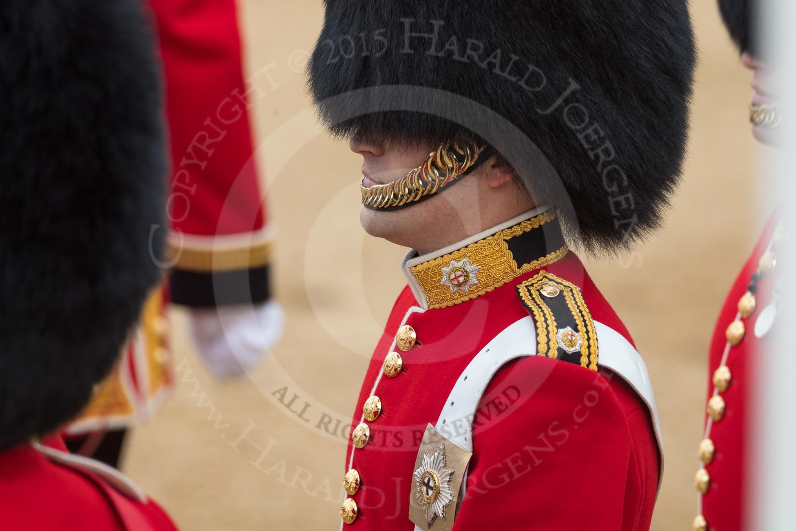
Q: Depth of the gold embroidered collar @ (x=486, y=259) from the viewer? [m] Number only.
A: 1.16
Q: Not the length, the width: how wide is the white glove @ (x=236, y=335)? [m] Number only.
A: 0.11
Q: will need to grip the gold embroidered collar @ (x=486, y=259), how wide is it
[m] Number only.
A: 0.05
